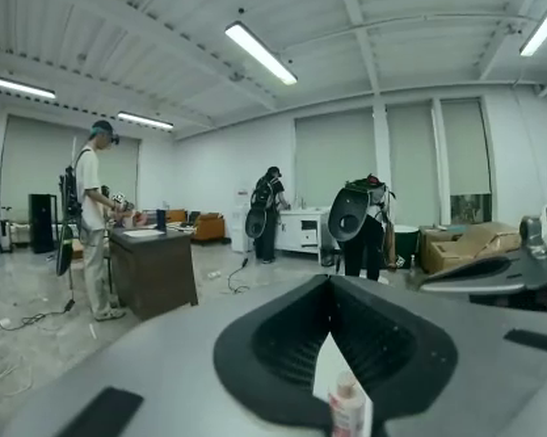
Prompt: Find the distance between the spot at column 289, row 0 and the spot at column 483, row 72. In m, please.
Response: 2.82 metres.

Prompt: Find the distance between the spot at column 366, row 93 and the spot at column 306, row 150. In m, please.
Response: 1.56 metres.

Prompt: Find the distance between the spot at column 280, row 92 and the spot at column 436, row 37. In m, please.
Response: 2.72 metres.

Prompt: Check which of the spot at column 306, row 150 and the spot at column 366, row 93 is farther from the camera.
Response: The spot at column 306, row 150.

